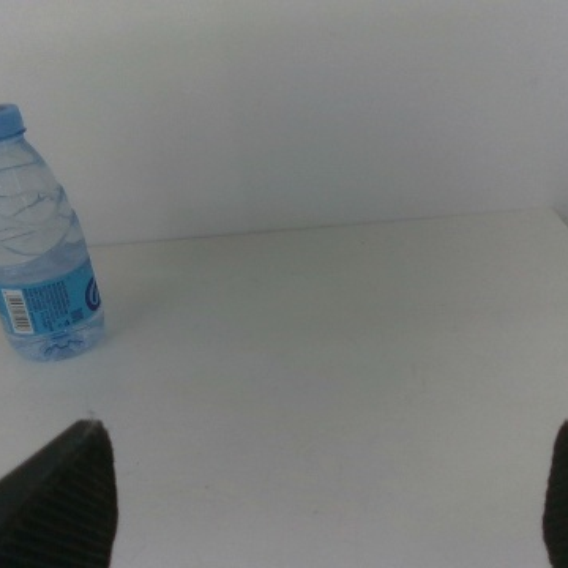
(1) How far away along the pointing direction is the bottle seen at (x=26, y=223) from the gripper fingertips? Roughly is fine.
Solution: 324 mm.
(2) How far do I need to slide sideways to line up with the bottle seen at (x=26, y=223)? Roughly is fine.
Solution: Left: 171 mm.
